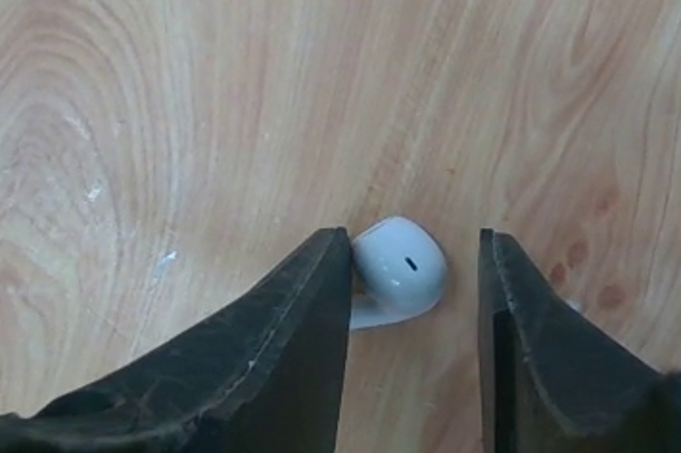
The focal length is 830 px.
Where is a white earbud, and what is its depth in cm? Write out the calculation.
Location: (396, 250)
Opposite edges: (399, 217), (399, 321)
Span in pixels = 321 - 217 = 104 px
Physical span: about 2.0 cm
Distance from the camera = focal length * physical span / span in pixels = 830 * 2.0 / 104 = 16.0 cm
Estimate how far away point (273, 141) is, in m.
0.15
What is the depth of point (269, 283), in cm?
11.6
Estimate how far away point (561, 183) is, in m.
0.16
